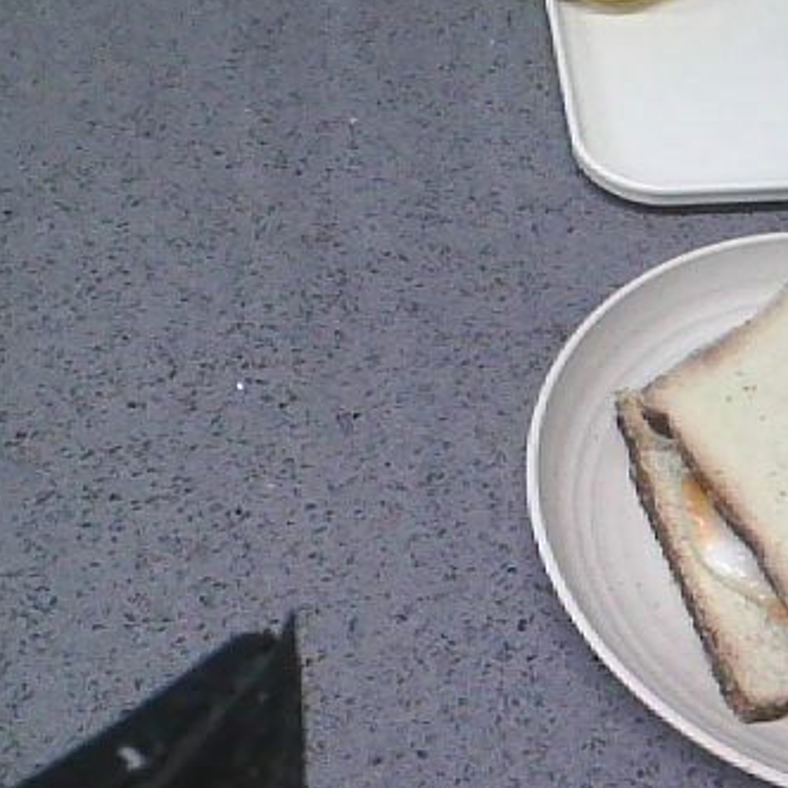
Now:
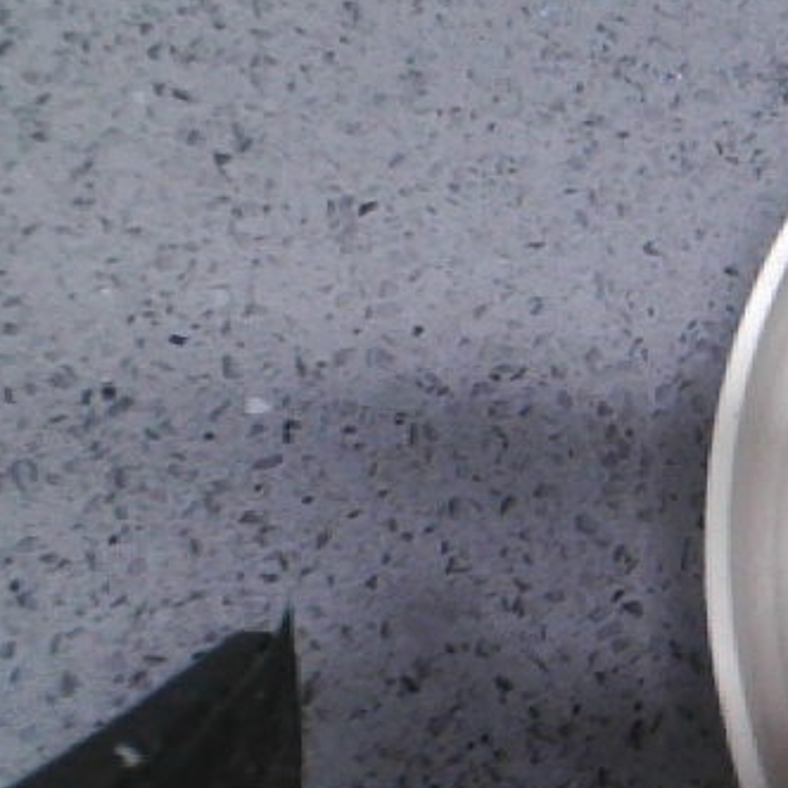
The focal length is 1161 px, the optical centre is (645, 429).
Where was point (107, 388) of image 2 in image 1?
[239, 506]
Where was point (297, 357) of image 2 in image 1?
[329, 481]
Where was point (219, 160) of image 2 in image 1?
[282, 404]
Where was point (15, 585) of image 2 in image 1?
[204, 595]
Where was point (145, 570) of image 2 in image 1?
[266, 581]
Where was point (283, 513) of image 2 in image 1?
[330, 548]
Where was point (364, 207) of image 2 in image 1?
[355, 413]
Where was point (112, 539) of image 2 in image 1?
[248, 570]
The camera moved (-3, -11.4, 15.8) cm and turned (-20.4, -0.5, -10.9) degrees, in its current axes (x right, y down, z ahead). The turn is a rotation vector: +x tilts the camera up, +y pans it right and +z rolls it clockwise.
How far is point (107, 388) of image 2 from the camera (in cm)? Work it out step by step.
Same point in image 1: (239, 506)
Lens distortion: small
With the camera's turn undone = (239, 506) rotated by (20.4, 0.5, 10.9) degrees = (262, 2)
Disparity in y = 2 - 388 = -386 px
Pixels from centre = 2 - 429 = -427 px
Depth = (focal length × move down - pixels from centre × move ahead) / disparity = (1161 × (-11.4) - (-427) × 15.8) / (-386) = (-13235.4 - (-6746.6)) / (-386) = -6488.8 / (-386) = 16.8 cm
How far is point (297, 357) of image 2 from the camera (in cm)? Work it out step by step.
Same point in image 1: (329, 481)
Lens distortion: small
With the camera's turn undone = (329, 481) rotated by (20.4, 0.5, 10.9) degrees = (358, -7)
Disparity in y = -7 - 357 = -364 px
Pixels from centre = -7 - 429 = -436 px
Depth = (focal length × move down - pixels from centre × move ahead) / disparity = (1161 × (-11.4) - (-436) × 15.8) / (-364) = (-13235.4 - (-6888.8)) / (-364) = -6346.6 / (-364) = 17.4 cm
